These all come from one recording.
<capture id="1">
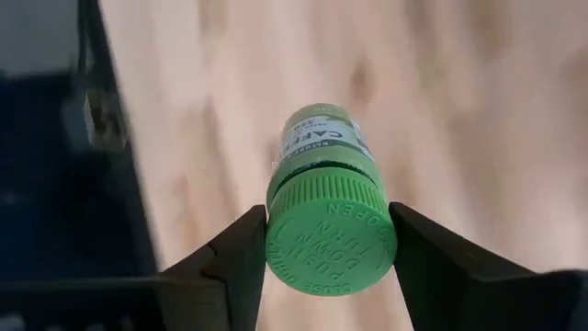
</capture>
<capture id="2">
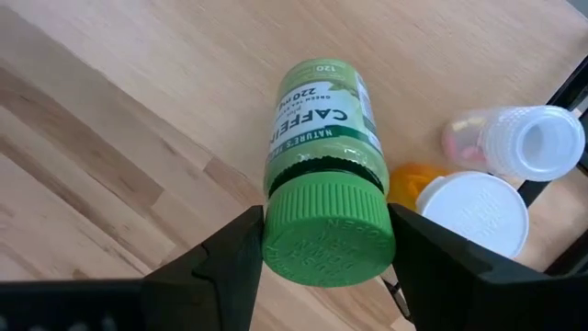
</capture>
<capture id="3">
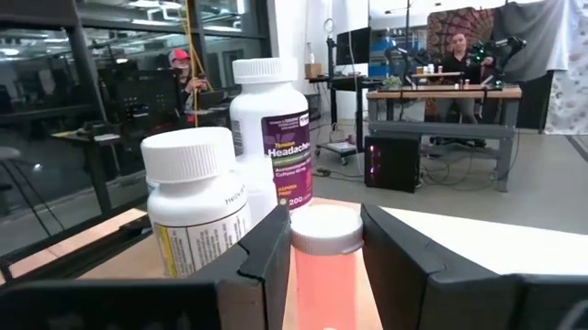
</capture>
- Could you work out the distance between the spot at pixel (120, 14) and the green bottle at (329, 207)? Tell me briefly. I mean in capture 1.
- About 35.7cm apart.
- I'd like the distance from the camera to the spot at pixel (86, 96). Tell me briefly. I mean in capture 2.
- Around 32.1cm.
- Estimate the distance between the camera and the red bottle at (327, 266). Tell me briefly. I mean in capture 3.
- I'd say 9.2cm.
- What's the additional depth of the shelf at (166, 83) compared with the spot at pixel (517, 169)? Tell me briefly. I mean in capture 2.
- Close to 5.1cm.
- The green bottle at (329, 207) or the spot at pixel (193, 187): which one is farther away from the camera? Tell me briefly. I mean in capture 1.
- The spot at pixel (193, 187) is the more distant one.
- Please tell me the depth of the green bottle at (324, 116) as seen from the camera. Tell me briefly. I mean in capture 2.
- Approximately 11.0cm.
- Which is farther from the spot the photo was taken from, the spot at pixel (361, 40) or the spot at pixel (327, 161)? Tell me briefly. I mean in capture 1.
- Looks like the spot at pixel (361, 40).
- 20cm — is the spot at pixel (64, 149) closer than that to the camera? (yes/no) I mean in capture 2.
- No.
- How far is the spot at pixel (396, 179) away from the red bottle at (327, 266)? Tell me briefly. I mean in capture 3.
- It's about 253.3cm.
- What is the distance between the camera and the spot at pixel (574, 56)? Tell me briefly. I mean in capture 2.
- The camera is 17.4cm from the spot at pixel (574, 56).
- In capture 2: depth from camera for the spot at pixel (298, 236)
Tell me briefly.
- Around 8.5cm.
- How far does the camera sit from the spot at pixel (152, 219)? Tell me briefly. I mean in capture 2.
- About 33.9cm from the camera.
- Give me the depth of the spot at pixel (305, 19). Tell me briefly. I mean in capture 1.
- It's about 30.6cm away.
